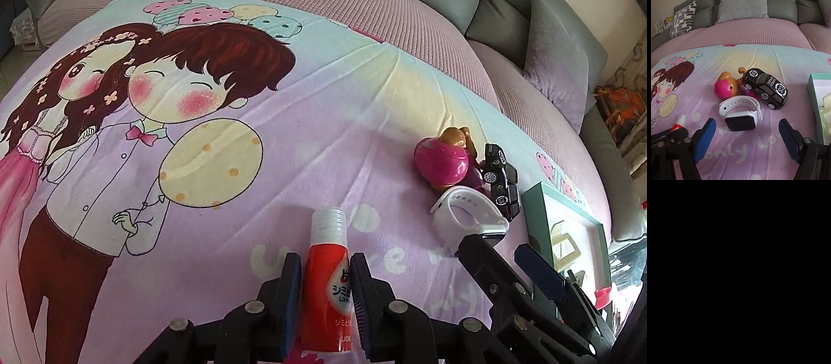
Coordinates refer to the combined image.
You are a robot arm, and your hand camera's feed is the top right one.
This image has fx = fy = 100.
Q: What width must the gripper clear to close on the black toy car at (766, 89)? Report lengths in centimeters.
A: About 3.3 centimeters.
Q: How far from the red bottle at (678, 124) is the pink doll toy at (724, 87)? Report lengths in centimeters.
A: About 9.8 centimeters.
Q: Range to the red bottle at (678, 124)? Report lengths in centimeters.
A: About 13.4 centimeters.
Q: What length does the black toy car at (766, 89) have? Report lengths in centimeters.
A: About 7.0 centimeters.
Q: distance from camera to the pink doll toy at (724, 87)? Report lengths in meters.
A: About 0.147 meters.
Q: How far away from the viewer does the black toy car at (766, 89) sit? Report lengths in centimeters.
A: About 13.2 centimeters.
